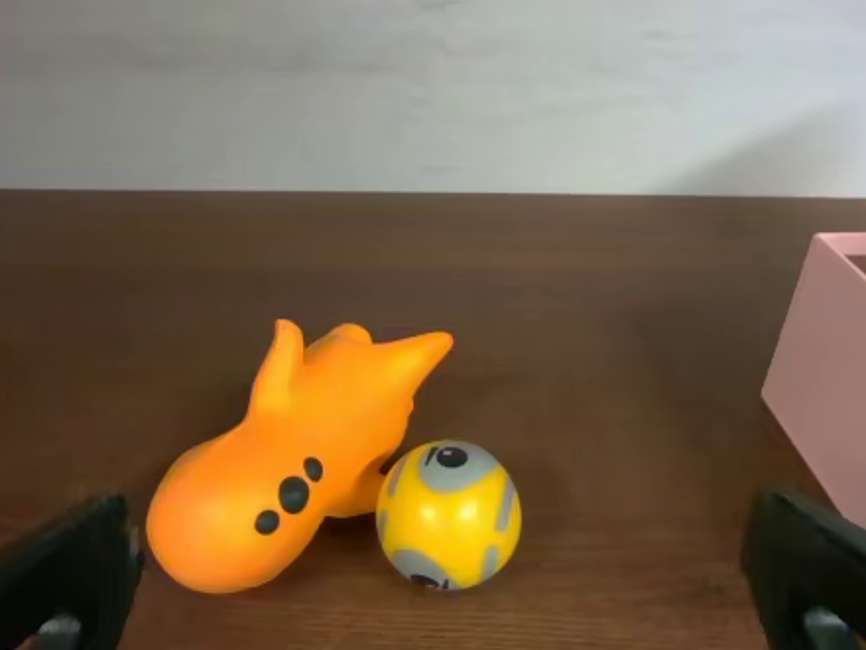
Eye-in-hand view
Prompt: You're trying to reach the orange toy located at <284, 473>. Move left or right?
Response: Left

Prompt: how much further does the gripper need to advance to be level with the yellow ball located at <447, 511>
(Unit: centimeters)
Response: 10.5 centimeters

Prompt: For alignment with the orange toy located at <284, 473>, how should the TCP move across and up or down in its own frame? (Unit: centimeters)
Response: Left by 6.3 centimeters and down by 9.9 centimeters

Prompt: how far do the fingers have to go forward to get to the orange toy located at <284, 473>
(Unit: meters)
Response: 0.122 meters

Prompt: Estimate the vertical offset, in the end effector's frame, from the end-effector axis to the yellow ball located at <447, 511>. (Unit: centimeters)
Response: Down by 10.1 centimeters

